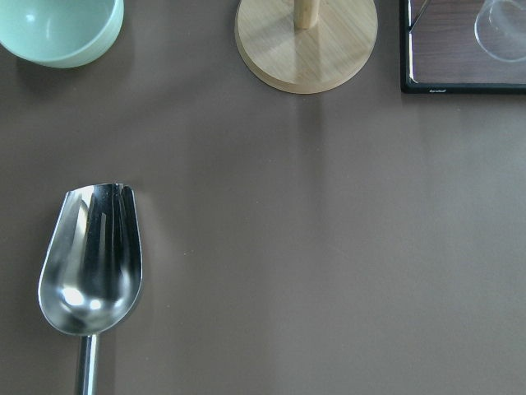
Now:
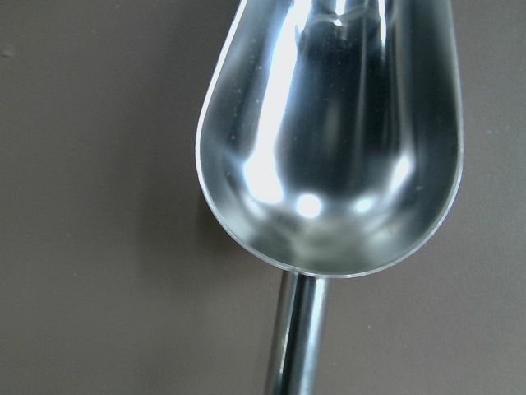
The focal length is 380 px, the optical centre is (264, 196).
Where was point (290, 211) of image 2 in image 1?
[86, 307]
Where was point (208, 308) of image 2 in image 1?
[70, 364]
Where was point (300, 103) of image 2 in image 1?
[89, 260]
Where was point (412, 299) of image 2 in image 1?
[166, 339]
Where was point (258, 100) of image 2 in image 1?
[70, 263]
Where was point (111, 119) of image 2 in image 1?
[16, 279]
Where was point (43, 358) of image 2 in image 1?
out of view
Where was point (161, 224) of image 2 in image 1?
[43, 325]
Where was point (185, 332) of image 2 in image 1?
[60, 379]
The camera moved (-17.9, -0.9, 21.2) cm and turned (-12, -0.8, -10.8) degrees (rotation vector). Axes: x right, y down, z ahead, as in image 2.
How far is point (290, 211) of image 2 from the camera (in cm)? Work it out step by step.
In image 1: (86, 307)
Lens distortion: small
Corrected for the turn = (86, 307) rotated by (12, 0.8, 10.8) degrees = (88, 191)
Parallax in x = 88 - 290 = -202 px
Pixels from centre = 88 - 264 = -176 px
Depth = (focal length × move right - pixels from centre × move ahead) / parallax = (380 × (-17.9) - (-176) × 21.2) / (-202) = (-6802 - (-3731.2)) / (-202) = -3070.8 / (-202) = 15.2 cm
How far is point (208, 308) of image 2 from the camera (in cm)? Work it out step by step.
In image 1: (70, 364)
Lens distortion: small
Corrected for the turn = (70, 364) rotated by (12, 0.8, 10.8) degrees = (68, 240)
Parallax in x = 68 - 208 = -140 px
Pixels from centre = 68 - 264 = -196 px
Depth = (focal length × move right - pixels from centre × move ahead) / parallax = (380 × (-17.9) - (-196) × 21.2) / (-140) = (-6802 - (-4155.2)) / (-140) = -2646.8 / (-140) = 18.9 cm
